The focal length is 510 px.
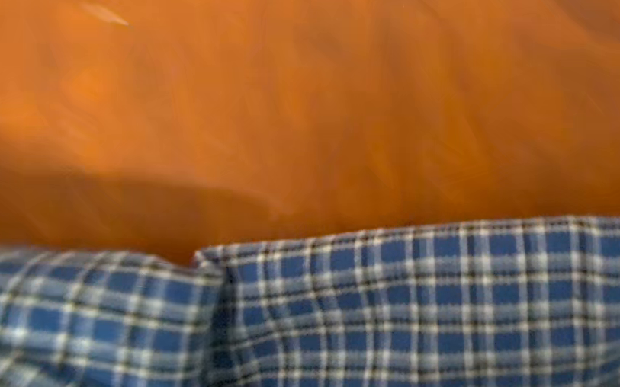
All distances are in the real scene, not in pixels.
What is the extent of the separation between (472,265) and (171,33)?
6.5 cm

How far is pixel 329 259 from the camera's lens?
8.8 centimetres

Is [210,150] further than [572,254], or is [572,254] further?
[210,150]

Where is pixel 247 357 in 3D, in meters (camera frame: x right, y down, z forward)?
(-0.009, 0.025, 0.094)

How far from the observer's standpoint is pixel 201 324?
0.294 ft

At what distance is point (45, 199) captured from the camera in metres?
0.108

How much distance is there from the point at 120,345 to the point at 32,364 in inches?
0.51

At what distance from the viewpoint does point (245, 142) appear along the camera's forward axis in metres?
0.098

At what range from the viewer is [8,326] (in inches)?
3.71

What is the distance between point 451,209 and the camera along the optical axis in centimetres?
9.3

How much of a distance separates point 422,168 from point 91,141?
5.9 cm

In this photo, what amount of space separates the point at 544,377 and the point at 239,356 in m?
0.050

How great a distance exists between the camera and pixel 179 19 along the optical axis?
9.7cm

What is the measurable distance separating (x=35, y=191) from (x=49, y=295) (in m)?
0.023

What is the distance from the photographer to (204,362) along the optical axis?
9.2cm

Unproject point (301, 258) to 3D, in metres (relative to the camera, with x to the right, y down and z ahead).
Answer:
(0.000, 0.010, 0.090)

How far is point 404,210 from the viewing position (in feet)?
0.310

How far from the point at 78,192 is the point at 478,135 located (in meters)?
0.072

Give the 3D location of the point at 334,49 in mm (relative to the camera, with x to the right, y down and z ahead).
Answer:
(5, -24, 92)

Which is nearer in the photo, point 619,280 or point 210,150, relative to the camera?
point 619,280

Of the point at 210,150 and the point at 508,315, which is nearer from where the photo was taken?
the point at 508,315
